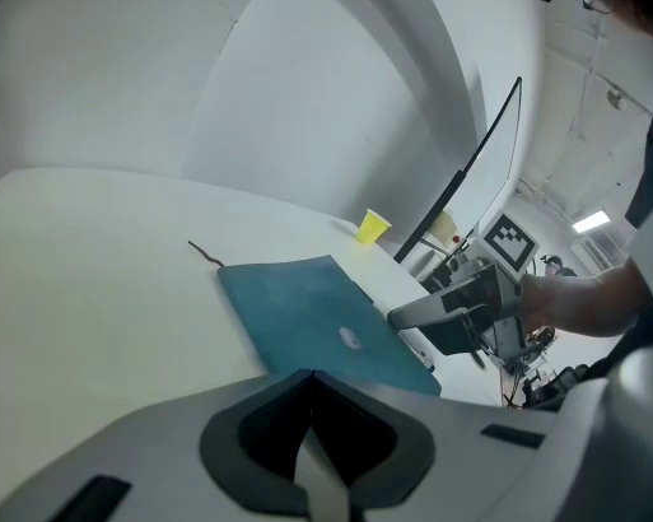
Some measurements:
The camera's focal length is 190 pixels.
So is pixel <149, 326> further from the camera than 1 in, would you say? Yes
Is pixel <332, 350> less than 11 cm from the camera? No
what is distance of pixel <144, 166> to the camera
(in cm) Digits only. 21.3
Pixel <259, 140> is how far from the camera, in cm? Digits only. 45.0
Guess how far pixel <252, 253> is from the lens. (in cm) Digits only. 21.3
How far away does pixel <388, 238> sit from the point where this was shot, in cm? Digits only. 130.6
